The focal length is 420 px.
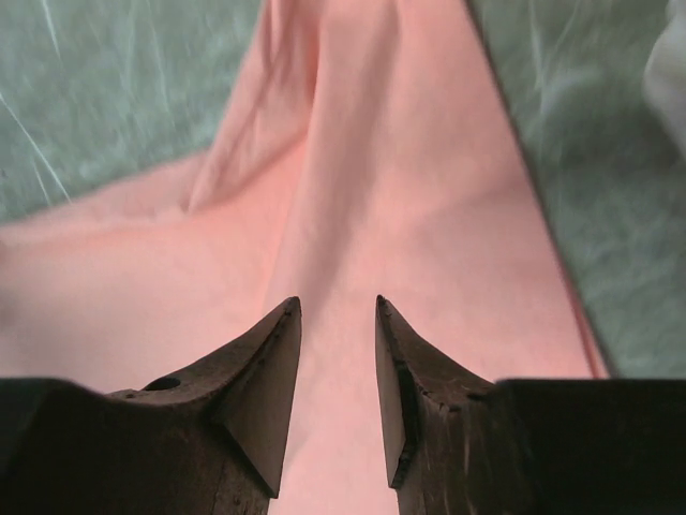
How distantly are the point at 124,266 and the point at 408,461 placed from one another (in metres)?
0.275

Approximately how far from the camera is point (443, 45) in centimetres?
18.2

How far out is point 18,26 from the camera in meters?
0.255

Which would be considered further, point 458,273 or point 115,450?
point 458,273

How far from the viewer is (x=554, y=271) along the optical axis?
19.6 centimetres

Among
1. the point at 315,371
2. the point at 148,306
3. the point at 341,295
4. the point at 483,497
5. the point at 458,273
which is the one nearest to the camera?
the point at 483,497

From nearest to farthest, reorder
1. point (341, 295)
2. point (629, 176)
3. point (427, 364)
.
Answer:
1. point (427, 364)
2. point (629, 176)
3. point (341, 295)

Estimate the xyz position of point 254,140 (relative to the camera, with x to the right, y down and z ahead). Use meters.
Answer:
(-0.051, -0.061, 0.224)

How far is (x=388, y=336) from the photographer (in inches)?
4.23

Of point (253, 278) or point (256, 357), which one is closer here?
point (256, 357)

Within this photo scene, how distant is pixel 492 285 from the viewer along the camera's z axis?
207 mm

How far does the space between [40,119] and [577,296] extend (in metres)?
0.336

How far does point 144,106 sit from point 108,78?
0.029 meters

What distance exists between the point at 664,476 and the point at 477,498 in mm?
17

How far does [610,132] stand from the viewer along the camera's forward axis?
0.565 feet

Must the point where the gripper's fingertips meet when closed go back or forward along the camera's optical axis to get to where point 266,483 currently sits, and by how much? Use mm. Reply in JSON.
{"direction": "back", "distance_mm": 53}

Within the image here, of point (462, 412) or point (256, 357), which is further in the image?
point (256, 357)

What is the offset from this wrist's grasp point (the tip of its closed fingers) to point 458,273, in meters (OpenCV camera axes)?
(0.059, -0.010, 0.062)

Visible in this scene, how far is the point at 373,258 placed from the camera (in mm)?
224

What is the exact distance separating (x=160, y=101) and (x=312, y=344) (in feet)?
0.545

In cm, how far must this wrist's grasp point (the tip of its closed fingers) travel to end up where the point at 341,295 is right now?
8.8

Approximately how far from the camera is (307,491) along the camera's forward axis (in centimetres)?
29.5

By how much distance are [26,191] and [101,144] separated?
87 millimetres

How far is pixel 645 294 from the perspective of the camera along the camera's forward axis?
186mm

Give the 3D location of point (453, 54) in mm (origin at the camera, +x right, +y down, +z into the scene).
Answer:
(45, -87, 182)

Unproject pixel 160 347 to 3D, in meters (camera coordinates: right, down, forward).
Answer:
(-0.137, 0.065, 0.300)

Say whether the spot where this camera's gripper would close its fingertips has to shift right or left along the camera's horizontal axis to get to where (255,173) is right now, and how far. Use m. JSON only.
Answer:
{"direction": "left", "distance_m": 0.047}
